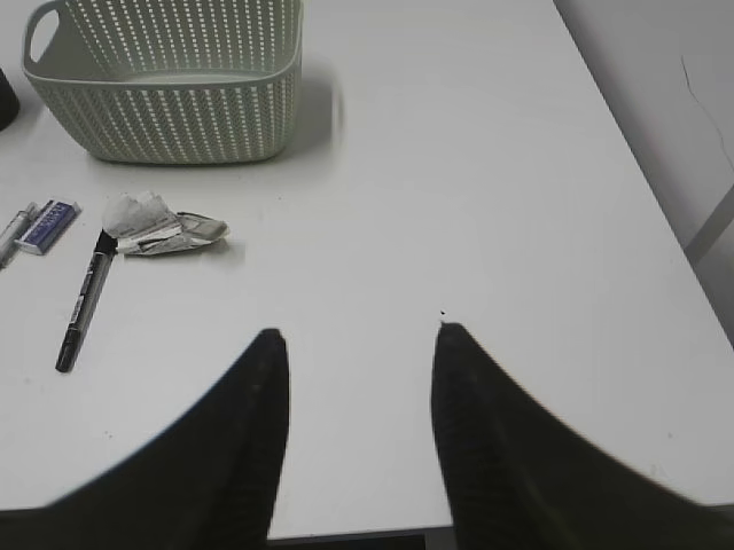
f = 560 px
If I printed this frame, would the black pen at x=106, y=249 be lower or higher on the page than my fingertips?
higher
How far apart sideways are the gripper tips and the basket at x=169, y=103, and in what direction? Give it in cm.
13 centimeters to the left
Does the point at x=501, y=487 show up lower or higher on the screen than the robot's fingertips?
lower
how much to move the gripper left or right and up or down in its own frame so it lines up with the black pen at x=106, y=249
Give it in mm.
180 millimeters to the left and 92 millimeters down
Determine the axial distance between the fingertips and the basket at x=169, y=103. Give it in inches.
around 13 inches
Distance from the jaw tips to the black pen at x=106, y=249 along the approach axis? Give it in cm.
around 28 centimeters
